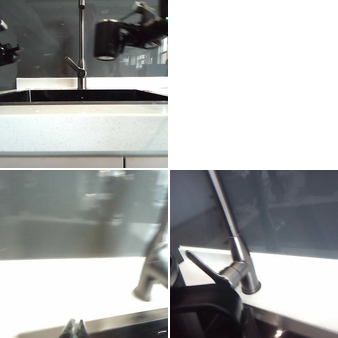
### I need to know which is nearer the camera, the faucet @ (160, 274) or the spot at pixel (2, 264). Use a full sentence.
Looking at the faucet @ (160, 274) and the spot at pixel (2, 264), what sits nearer the lens is the faucet @ (160, 274).

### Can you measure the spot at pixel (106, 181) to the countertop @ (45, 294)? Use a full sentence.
The segment joining the spot at pixel (106, 181) and the countertop @ (45, 294) has a length of 24.9 centimetres.

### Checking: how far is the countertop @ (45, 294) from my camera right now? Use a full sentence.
The depth of the countertop @ (45, 294) is 35.2 centimetres.

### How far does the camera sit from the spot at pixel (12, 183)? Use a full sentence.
The z-distance from the camera to the spot at pixel (12, 183) is 29.2 centimetres.

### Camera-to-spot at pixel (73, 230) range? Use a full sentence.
Seen from the camera, the spot at pixel (73, 230) lies at a depth of 35.3 centimetres.

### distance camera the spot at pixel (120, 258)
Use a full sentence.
The spot at pixel (120, 258) appears at a camera distance of 41.3 centimetres.

